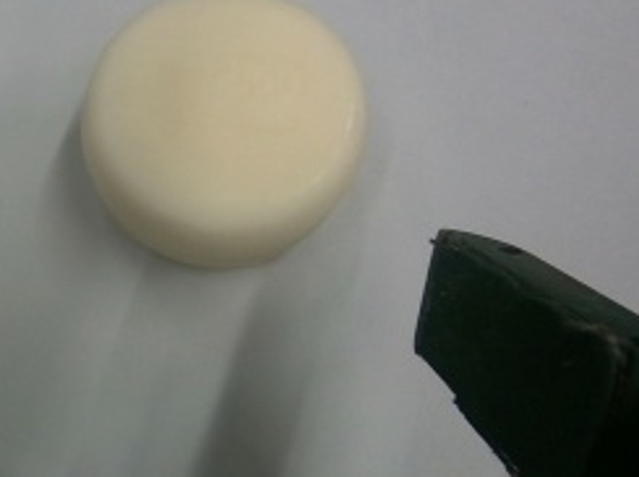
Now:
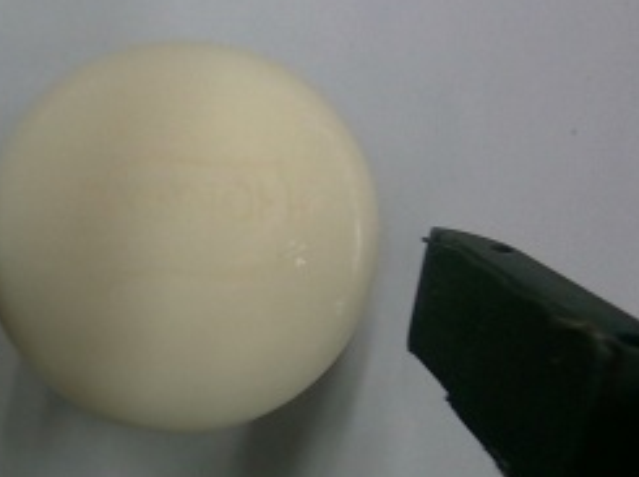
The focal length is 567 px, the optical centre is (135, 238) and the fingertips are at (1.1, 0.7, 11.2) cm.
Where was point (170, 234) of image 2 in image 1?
[217, 99]
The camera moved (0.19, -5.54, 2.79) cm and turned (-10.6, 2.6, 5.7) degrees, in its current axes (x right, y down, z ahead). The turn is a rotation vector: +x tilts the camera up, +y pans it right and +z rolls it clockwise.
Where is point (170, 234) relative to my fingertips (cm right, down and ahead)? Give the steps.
In image 1: (217, 99)
Lens distortion: small
With the camera's turn undone = (217, 99) rotated by (10.6, -2.6, -5.7) degrees = (175, -25)
Disparity in y = -25 - 234 = -259 px
Pixels from centre = -25 - 238 = -263 px
Depth = (focal length * move down - pixels from centre * move ahead) / disparity = (567 * (-5.54) - (-263) * 2.79) / (-259) = (-3141.18 - (-733.77)) / (-259) = -2407.41 / (-259) = 9.3 cm
Right of the camera = (x - centre x) * depth / focal length = (170 - 135) * 9.3 / 567 = 0.6 cm
Down from the camera = (y - centre y) * depth / focal length = (234 - 238) * 9.3 / 567 = -0.1 cm
From the fingertips = (right, down, depth) - fingertips = (0.6, -0.1, 9.3) - (1.1, 0.7, 11.2) = (-0.5, -0.8, -1.9) cm
Between the fingers? maybe
